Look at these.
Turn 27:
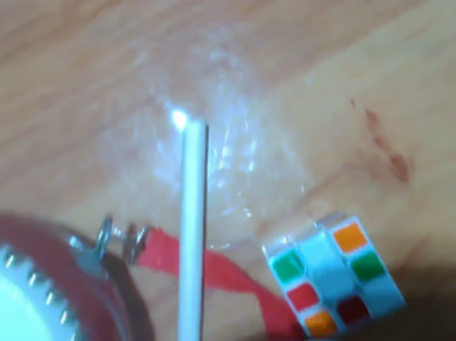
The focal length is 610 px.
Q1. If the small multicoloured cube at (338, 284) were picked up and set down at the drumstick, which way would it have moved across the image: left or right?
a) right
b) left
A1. b) left

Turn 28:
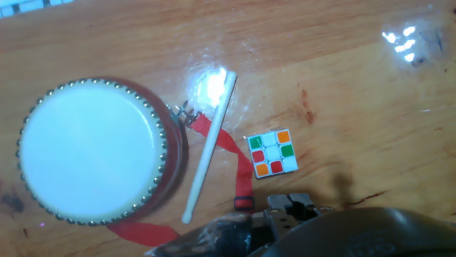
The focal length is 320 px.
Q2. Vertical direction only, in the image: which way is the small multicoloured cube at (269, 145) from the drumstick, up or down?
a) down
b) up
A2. a) down

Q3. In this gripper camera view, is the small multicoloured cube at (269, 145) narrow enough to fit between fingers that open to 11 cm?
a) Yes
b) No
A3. a) Yes

